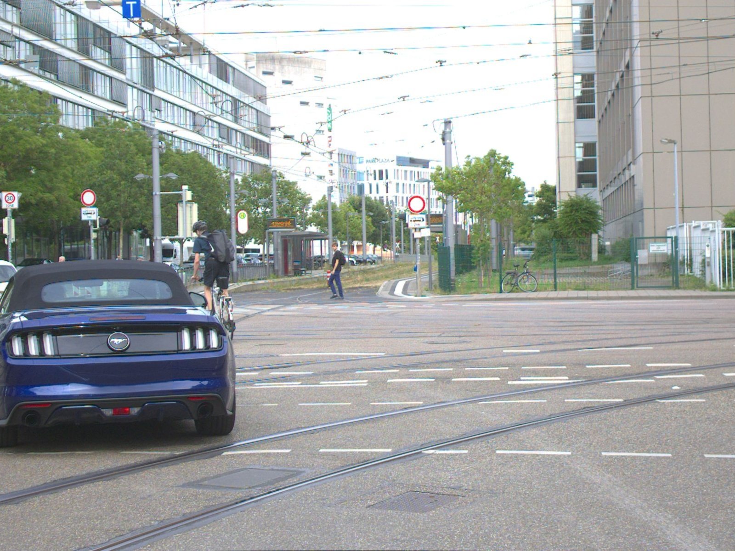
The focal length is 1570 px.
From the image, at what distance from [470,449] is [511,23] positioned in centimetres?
1946

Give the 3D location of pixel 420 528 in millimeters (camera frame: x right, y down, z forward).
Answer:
(275, 1297, 8141)

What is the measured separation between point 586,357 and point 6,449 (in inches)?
370

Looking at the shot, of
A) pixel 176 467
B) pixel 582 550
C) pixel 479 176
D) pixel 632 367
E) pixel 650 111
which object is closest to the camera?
pixel 582 550

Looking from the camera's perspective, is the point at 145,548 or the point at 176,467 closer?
the point at 145,548

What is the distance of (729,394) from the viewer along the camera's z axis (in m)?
14.5

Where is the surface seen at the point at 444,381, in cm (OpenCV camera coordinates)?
(79, 109, 1626)

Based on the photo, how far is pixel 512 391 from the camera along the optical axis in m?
15.2

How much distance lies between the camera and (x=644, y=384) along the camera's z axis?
1570 cm

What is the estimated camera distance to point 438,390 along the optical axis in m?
15.4

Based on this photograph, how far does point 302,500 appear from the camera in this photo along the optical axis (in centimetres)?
894

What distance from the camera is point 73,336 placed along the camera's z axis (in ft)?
35.3

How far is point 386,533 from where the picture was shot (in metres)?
8.02

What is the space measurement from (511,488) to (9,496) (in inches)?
119

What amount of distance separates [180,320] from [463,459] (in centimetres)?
217

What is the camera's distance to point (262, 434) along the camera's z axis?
12033 mm

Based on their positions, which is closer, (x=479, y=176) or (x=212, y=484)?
(x=212, y=484)

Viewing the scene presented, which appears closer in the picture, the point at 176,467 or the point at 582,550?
the point at 582,550

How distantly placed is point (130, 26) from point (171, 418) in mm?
15621

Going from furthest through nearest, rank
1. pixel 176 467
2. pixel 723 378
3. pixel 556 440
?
pixel 723 378, pixel 556 440, pixel 176 467

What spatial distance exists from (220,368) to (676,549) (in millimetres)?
4157

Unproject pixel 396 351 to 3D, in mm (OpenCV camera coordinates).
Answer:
(389, 1031, 21365)

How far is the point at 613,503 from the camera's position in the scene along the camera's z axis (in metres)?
8.94
